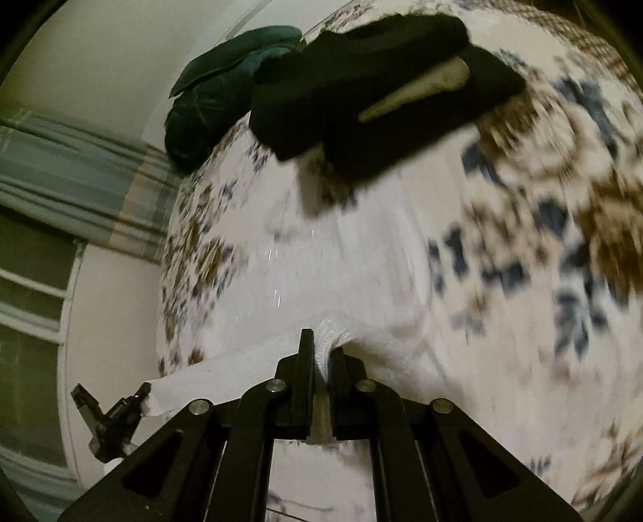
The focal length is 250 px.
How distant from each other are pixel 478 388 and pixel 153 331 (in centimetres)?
139.3

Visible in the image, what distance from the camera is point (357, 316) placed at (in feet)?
1.016

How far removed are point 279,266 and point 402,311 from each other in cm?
24.5

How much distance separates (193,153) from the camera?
1075mm

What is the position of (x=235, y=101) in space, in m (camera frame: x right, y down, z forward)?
(-0.386, -0.774, 0.875)

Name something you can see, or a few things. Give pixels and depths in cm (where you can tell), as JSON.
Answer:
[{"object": "curtain", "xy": [72, 193]}, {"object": "sweater", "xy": [342, 261], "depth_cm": 35.2}]

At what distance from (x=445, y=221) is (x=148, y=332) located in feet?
4.517

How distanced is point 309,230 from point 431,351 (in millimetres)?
277

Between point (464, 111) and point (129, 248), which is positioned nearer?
point (464, 111)

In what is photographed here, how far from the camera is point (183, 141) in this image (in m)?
1.015

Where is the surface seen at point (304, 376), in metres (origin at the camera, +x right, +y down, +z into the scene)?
(-0.006, 0.039, 0.086)

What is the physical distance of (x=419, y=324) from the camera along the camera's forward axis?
0.257 m

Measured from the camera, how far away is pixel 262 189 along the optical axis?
588mm

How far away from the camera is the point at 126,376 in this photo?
0.842 metres

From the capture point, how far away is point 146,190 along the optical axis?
1.383 meters

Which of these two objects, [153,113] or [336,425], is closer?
[336,425]

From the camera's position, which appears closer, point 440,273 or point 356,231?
point 440,273

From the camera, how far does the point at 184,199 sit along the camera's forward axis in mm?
1226
